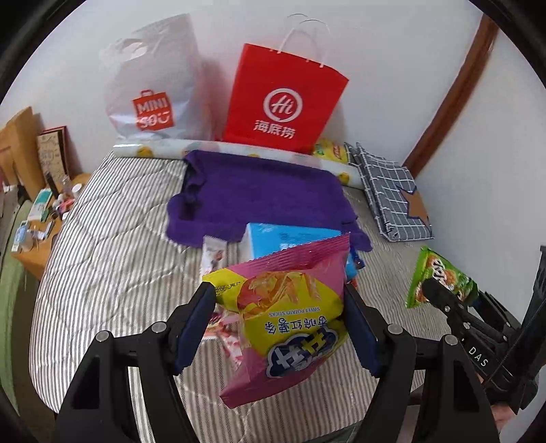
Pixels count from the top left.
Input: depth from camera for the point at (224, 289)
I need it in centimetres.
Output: Close to 11.2 centimetres.
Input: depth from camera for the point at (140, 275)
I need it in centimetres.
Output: The point at (140, 275) sits about 24.0 centimetres away.
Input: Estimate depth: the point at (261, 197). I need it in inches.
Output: About 16.1 inches.
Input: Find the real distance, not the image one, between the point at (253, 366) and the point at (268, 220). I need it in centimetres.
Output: approx 29.8 centimetres
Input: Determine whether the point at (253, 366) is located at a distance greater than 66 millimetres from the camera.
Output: yep
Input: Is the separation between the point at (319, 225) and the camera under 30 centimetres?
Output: nope
